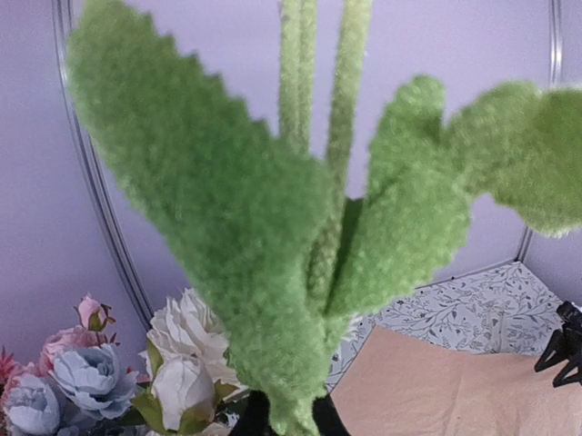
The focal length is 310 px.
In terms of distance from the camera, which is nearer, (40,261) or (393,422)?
(40,261)

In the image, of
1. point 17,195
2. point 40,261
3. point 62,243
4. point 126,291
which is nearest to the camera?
point 17,195

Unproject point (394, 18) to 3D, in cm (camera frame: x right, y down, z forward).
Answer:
(21.5, -39.8, 52.1)

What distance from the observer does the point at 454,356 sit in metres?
0.597

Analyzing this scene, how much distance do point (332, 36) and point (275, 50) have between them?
113 mm

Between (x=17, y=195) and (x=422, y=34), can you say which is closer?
(x=17, y=195)

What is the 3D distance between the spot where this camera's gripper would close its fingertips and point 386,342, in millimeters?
675

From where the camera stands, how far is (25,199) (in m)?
0.335

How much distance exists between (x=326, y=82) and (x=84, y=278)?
0.596 meters

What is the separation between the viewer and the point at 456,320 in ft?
2.287

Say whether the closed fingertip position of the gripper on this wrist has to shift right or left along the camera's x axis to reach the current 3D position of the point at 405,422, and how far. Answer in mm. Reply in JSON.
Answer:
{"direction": "right", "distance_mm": 226}

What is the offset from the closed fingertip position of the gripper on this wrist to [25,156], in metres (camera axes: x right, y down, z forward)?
(-0.386, -0.136, 0.242)

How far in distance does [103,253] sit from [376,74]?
68.3 cm

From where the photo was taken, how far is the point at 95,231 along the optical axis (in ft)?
1.830

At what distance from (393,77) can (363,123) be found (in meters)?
0.120

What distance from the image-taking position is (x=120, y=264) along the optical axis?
634 millimetres

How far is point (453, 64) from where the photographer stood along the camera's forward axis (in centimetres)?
57.8

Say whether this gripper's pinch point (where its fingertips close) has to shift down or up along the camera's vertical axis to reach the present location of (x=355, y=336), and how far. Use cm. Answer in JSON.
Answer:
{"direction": "down", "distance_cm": 24.8}

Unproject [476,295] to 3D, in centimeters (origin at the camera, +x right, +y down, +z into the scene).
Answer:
(54.0, 23.6, 76.1)

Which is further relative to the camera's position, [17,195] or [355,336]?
[355,336]

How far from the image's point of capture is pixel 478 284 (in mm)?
799

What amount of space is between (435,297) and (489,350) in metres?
0.228

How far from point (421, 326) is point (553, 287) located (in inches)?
19.97

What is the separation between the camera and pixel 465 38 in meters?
0.553

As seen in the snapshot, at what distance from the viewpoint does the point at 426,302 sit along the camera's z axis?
77.2 centimetres

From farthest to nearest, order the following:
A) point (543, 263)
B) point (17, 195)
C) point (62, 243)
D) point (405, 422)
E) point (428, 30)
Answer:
1. point (543, 263)
2. point (428, 30)
3. point (405, 422)
4. point (62, 243)
5. point (17, 195)

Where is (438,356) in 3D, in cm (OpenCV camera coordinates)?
(34.7, 33.0, 60.8)
